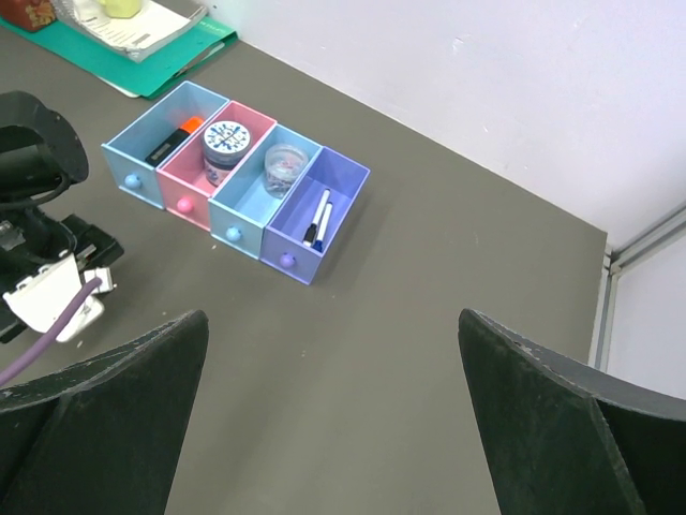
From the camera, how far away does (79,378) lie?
8.5cm

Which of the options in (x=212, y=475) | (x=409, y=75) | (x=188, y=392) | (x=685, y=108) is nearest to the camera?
(x=188, y=392)

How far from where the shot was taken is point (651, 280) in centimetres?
64.4

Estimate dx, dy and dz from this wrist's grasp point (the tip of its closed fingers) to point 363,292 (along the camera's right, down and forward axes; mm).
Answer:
(32, 22, 411)

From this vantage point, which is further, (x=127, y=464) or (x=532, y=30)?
(x=532, y=30)

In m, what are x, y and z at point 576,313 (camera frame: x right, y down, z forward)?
(0.347, 0.079, 0.620)

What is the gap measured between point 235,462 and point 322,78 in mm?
646

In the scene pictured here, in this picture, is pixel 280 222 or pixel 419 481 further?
pixel 280 222

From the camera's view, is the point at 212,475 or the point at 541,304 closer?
the point at 212,475

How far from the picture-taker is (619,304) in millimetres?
692

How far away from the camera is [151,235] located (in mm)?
537

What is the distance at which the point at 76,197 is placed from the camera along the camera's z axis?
1.778 ft

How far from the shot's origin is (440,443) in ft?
1.572

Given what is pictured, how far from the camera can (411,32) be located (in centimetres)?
64.1

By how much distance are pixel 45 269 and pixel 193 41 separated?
54.6cm

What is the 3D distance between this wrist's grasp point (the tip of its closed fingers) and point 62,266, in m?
0.309

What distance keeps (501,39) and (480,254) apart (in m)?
0.310

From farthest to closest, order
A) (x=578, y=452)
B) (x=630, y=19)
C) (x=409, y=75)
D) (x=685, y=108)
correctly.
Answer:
1. (x=409, y=75)
2. (x=685, y=108)
3. (x=630, y=19)
4. (x=578, y=452)

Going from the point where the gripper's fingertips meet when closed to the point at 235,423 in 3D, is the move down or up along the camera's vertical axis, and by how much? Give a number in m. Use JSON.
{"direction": "down", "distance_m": 0.152}

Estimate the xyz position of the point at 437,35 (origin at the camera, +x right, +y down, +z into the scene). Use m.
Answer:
(0.143, -0.338, 0.626)

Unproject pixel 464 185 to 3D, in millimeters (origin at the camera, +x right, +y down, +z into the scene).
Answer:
(207, -129, 711)

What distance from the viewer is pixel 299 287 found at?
54.4 centimetres

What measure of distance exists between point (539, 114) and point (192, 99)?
1.721 ft

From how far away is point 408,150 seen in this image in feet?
2.377

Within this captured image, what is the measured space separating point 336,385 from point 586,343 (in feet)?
1.228

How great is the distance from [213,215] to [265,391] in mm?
217

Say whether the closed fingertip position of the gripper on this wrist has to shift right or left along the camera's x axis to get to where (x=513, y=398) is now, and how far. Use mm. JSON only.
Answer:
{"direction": "right", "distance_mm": 46}
